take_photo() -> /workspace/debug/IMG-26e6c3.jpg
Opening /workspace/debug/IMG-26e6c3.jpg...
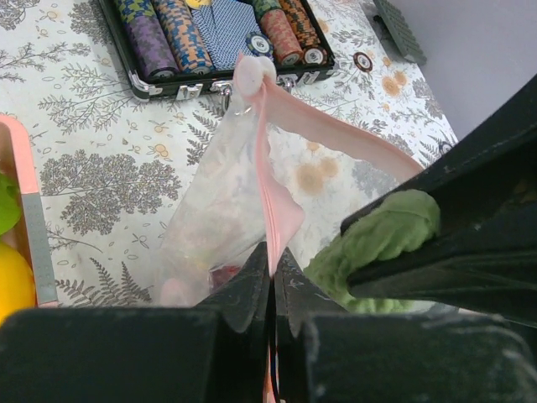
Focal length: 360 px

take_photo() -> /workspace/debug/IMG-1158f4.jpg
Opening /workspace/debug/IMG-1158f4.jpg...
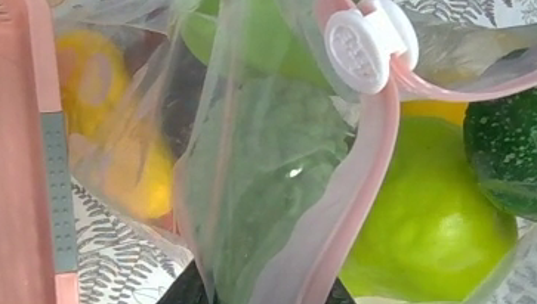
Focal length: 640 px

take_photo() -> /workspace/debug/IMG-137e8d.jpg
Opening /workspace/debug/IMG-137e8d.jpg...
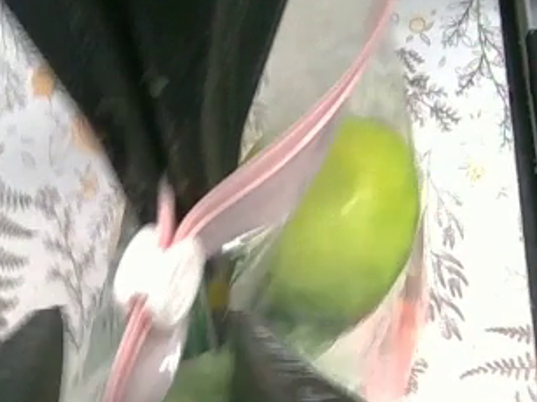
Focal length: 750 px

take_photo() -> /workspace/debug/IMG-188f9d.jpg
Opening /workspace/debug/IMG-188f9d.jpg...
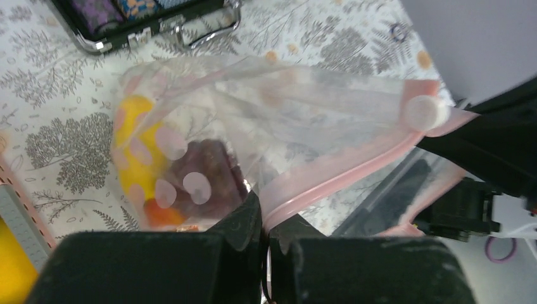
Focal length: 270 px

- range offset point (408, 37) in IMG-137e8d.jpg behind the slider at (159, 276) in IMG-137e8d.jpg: 34.1cm
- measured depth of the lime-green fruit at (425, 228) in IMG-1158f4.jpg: 20.8cm
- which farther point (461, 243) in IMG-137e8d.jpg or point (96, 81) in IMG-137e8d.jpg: point (461, 243) in IMG-137e8d.jpg
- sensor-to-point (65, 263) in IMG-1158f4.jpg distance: 31.2cm
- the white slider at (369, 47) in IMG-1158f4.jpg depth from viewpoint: 11.0cm
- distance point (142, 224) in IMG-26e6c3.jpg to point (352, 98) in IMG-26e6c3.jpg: 38.4cm
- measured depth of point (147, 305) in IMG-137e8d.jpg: 11.9cm
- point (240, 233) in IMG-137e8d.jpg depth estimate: 13.9cm
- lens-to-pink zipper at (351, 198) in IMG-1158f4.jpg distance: 10.8cm
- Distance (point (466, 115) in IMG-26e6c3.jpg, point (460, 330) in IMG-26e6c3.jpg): 78.0cm
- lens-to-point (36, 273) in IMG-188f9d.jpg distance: 24.0cm
